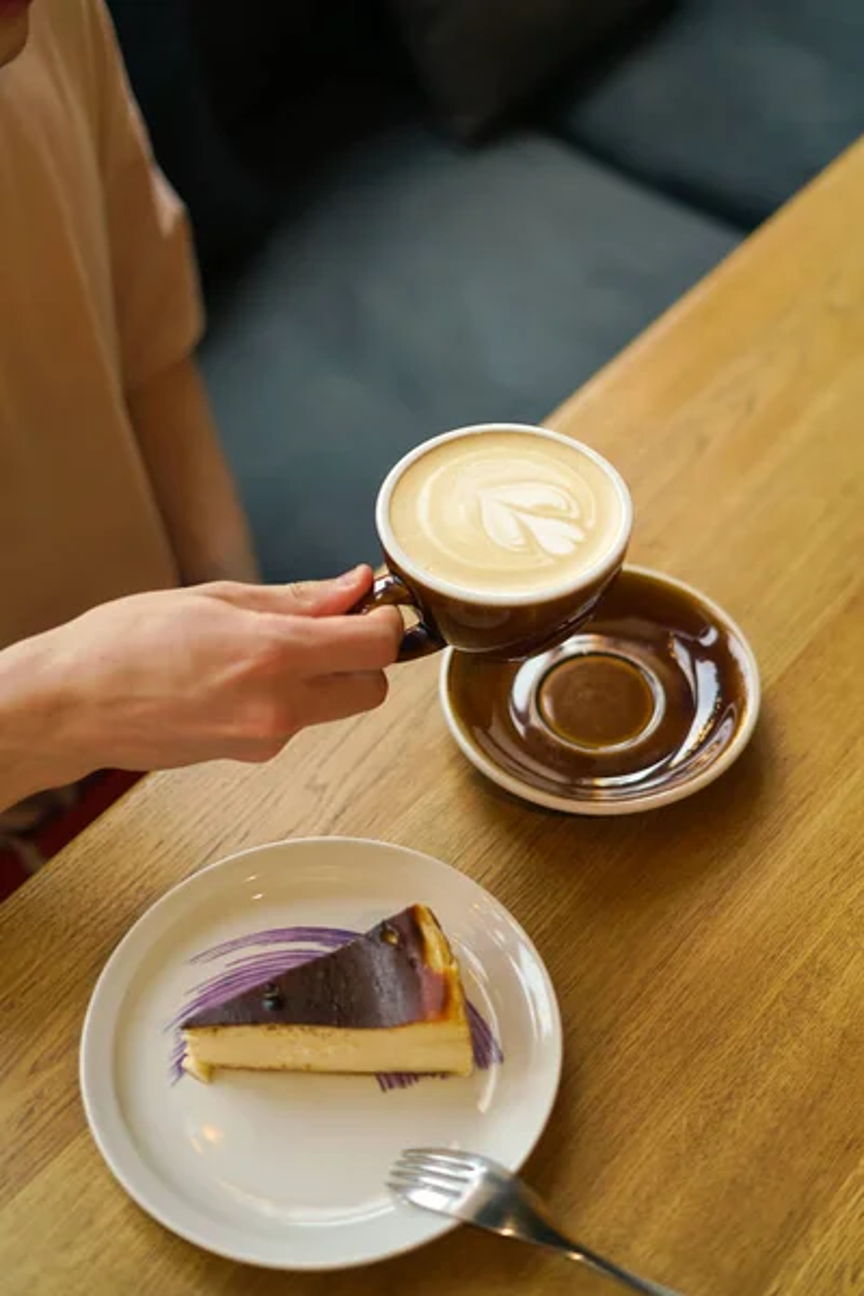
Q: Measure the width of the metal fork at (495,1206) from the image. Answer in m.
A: roughly 0.024 m
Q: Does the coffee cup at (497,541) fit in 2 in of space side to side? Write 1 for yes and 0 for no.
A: 0
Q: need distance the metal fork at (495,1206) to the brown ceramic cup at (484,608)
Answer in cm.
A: 24.3 cm or so.
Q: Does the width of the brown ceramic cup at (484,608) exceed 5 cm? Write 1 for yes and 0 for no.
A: 1
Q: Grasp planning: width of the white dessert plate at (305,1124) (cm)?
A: I'd put it at 20.0 cm.
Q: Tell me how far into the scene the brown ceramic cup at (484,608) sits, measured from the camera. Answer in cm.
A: Roughly 83.8 cm.
